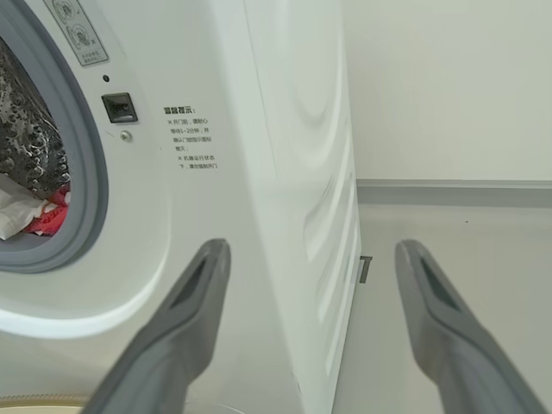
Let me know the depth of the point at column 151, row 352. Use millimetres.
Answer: 76 mm
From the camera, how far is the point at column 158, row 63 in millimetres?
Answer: 286 mm
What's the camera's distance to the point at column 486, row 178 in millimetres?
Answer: 937 mm
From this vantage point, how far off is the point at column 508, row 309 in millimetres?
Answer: 724 mm
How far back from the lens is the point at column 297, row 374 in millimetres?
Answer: 427 mm
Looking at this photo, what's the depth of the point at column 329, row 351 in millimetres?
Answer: 589 mm
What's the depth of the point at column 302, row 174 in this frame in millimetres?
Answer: 450 mm
